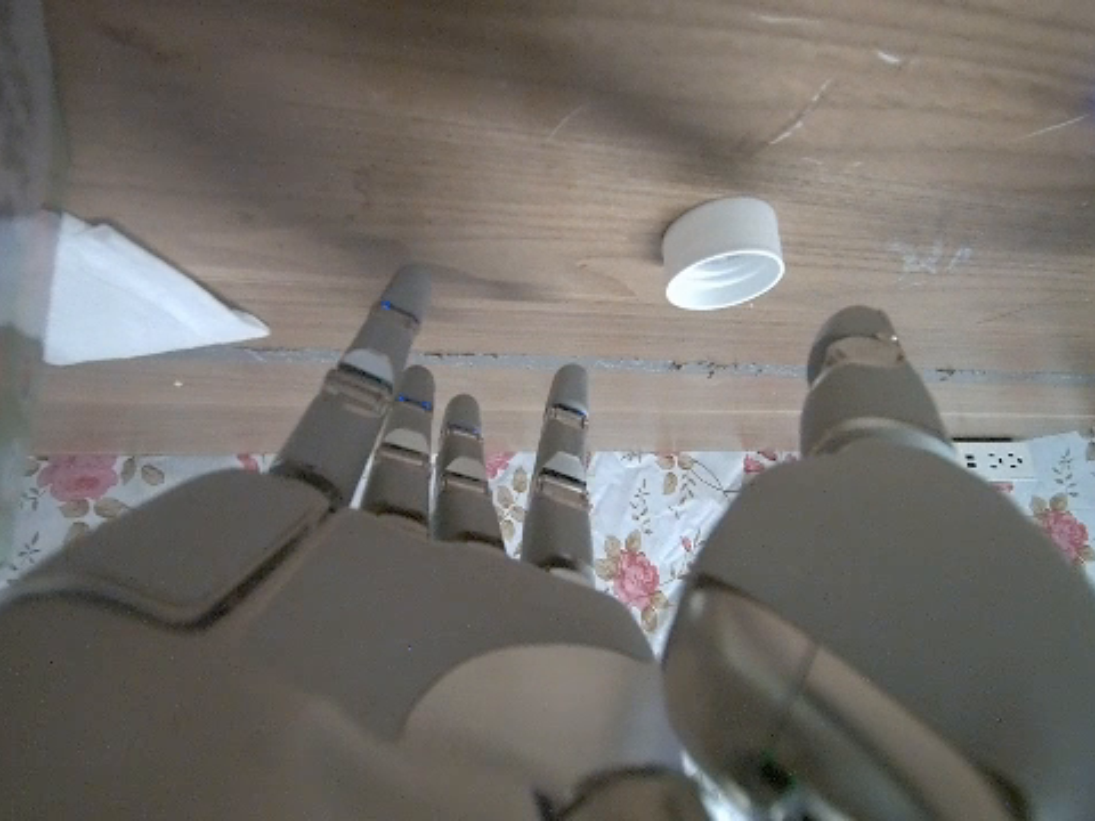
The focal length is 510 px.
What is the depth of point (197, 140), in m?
0.125
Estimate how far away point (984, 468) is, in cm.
58.7
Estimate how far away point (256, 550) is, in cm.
6.3
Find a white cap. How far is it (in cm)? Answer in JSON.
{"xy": [722, 240], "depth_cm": 15.5}
